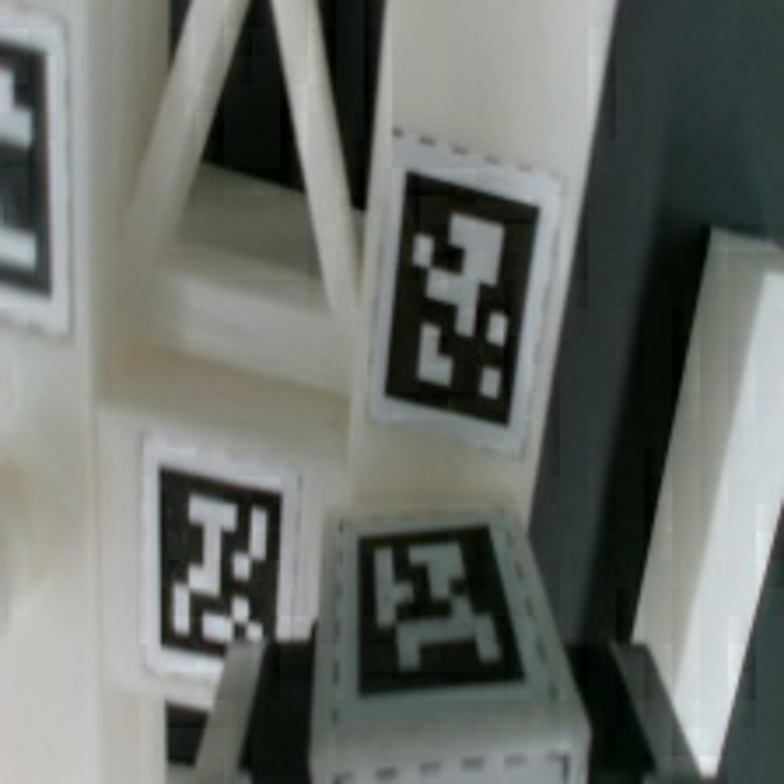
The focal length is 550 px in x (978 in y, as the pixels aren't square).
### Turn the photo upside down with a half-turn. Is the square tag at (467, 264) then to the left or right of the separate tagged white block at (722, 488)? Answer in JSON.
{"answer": "right"}

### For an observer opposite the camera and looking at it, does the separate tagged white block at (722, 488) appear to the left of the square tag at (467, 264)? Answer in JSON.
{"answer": "yes"}

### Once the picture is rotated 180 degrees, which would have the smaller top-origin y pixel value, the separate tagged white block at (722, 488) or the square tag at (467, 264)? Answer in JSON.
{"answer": "the separate tagged white block"}

